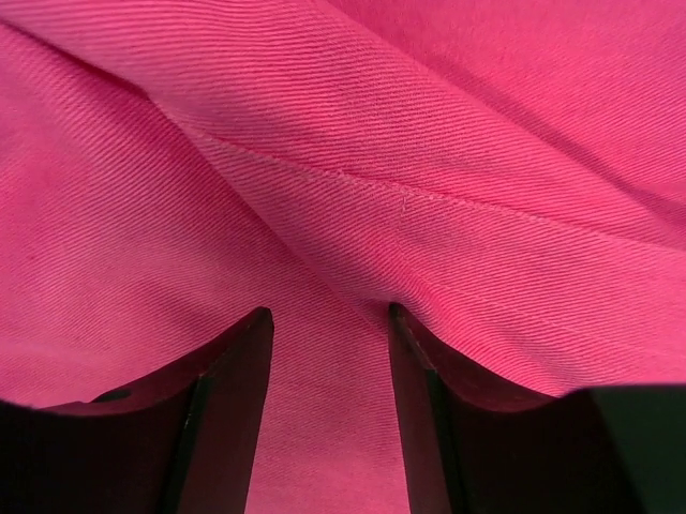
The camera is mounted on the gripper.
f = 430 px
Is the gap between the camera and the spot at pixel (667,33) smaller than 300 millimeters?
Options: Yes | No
Yes
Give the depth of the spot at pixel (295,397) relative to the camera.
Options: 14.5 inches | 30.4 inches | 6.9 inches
6.9 inches
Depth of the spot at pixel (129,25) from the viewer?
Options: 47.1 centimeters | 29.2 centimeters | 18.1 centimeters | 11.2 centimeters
11.2 centimeters
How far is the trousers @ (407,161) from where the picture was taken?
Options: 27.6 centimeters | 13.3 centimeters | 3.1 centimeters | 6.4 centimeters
13.3 centimeters
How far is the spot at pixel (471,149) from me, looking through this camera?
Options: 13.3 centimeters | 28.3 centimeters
13.3 centimeters
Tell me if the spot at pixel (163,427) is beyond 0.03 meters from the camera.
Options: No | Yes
Yes
